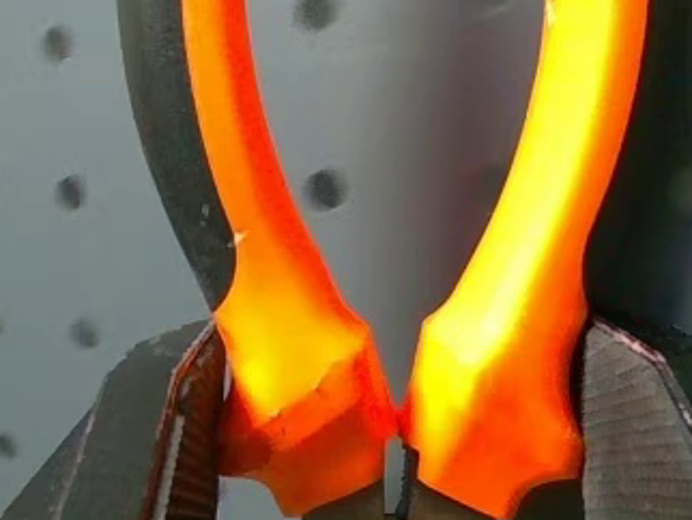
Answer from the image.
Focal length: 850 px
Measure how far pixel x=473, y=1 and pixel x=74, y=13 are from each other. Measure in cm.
7cm
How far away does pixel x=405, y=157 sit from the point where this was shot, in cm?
11cm
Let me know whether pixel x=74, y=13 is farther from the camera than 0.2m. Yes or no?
no
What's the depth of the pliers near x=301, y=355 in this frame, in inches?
3in
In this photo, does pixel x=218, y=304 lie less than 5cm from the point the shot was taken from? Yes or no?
no
